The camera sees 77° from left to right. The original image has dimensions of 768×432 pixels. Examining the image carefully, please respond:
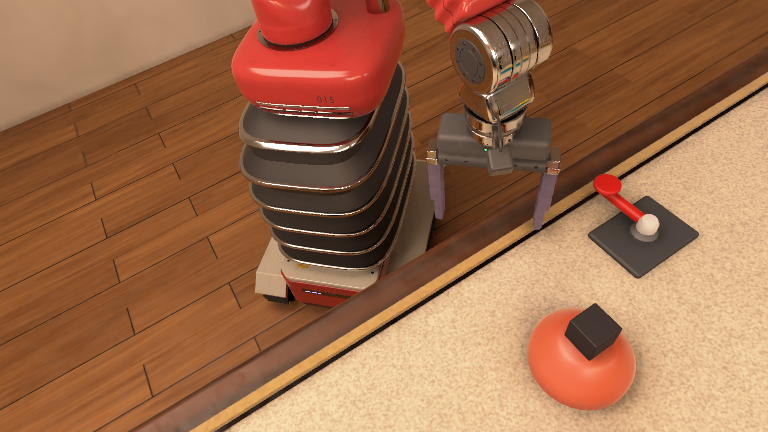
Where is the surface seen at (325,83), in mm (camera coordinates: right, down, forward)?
(-113, -257, 934)

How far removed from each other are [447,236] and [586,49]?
1.206 m

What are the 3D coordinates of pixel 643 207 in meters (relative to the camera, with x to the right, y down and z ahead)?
(0.376, -0.012, 0.698)

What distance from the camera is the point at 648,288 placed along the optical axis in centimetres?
63.0

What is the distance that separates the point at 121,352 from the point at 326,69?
47.23 inches

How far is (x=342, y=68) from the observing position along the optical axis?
925 millimetres

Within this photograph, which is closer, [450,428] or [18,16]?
[450,428]

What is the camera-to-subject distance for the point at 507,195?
5.702ft

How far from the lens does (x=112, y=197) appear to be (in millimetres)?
1989

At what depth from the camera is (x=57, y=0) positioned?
2153 millimetres

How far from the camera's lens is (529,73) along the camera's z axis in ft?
1.662

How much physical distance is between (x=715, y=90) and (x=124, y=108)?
241.3 cm

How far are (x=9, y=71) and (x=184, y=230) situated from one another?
1.280 m

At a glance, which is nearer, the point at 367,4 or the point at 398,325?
the point at 398,325

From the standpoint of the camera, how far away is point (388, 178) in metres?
1.260

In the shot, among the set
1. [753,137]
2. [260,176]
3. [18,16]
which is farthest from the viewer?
[18,16]

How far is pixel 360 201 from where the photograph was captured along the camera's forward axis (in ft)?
3.715

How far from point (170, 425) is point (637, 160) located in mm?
762

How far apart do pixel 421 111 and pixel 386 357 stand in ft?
5.231

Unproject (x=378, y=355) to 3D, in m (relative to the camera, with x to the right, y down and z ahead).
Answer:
(-0.007, 0.180, 0.620)

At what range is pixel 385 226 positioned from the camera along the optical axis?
1.286 metres

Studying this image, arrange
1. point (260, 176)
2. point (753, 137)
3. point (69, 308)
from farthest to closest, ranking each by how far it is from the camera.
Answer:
point (69, 308) > point (260, 176) > point (753, 137)
